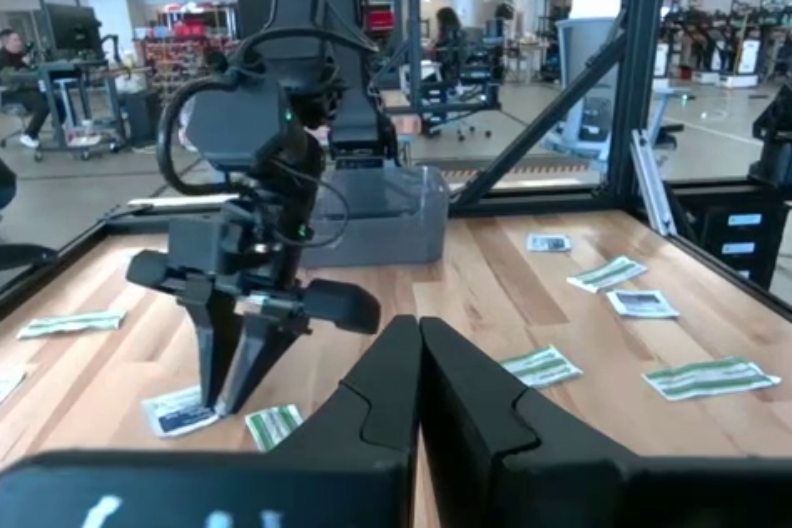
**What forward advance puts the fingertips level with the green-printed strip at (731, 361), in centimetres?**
26.9

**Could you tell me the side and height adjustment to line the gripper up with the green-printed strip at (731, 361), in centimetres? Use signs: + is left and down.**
(-26.5, 16.7)

